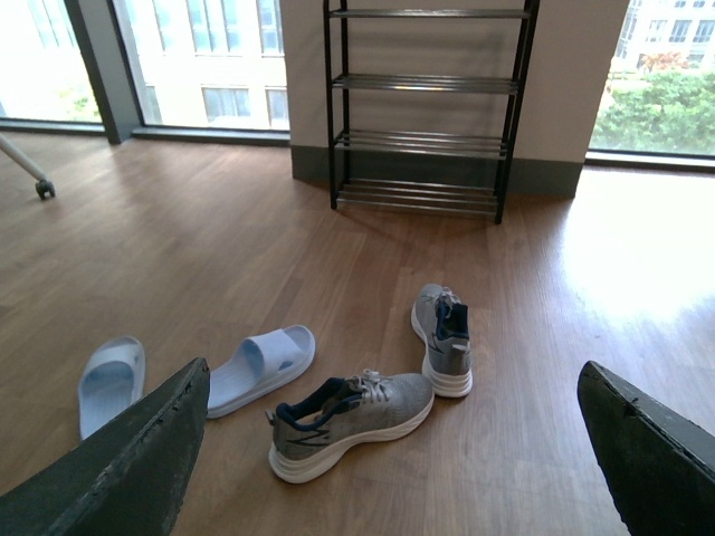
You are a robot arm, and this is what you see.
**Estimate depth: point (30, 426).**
It's 702 mm away.

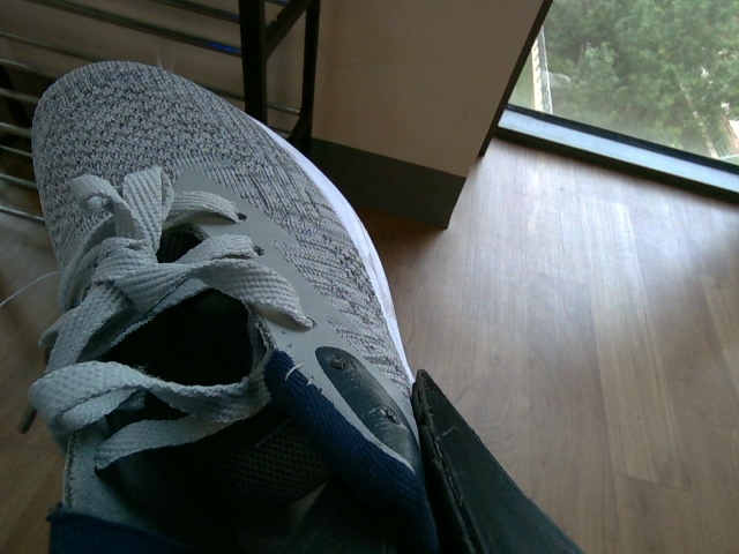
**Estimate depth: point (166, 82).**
It's 166 mm away.

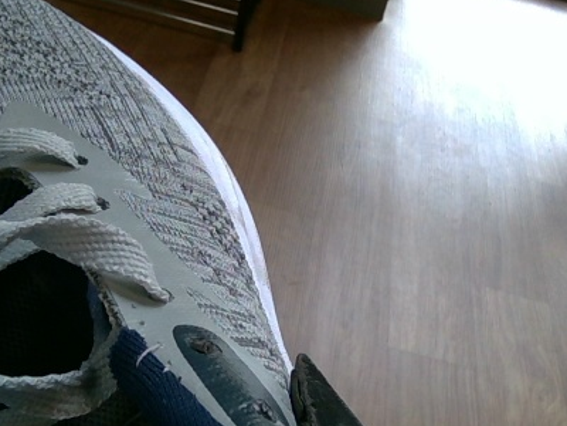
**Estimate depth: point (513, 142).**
It's 1032 mm away.

